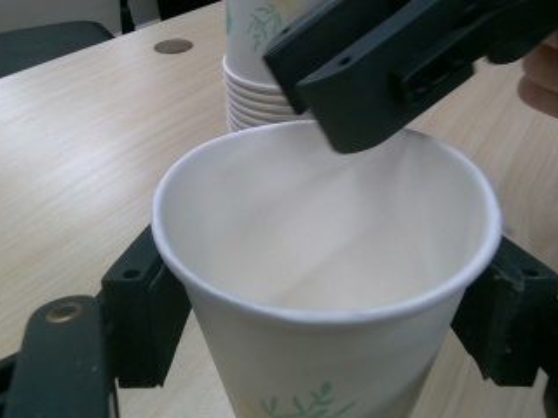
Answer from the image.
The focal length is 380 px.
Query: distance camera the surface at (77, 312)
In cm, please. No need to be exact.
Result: 6
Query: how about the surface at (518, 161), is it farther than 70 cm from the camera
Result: no
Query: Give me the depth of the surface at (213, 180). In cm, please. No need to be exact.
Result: 9
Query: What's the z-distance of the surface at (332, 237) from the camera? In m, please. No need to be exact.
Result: 0.10
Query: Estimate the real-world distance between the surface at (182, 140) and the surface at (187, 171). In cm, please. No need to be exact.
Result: 27
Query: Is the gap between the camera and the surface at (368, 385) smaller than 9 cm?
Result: yes
